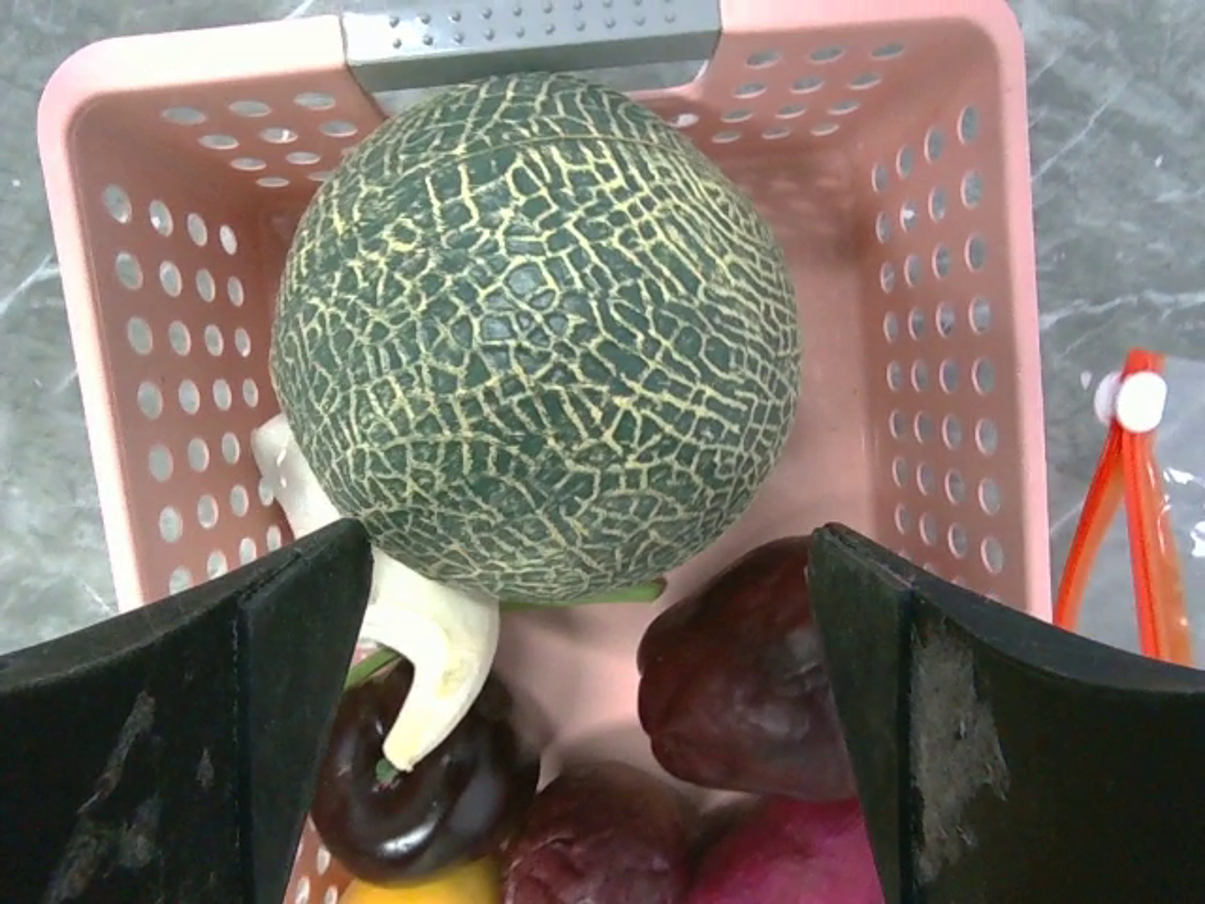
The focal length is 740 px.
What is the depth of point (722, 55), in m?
0.16
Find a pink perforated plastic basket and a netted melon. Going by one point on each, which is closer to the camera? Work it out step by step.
Pink perforated plastic basket: pixel (868, 121), depth ≈ 21.2 cm
Netted melon: pixel (537, 328), depth ≈ 11.8 cm
Compare the depths: 11.8 < 21.2
Answer: netted melon
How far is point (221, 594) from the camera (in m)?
0.10
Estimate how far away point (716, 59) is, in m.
0.16
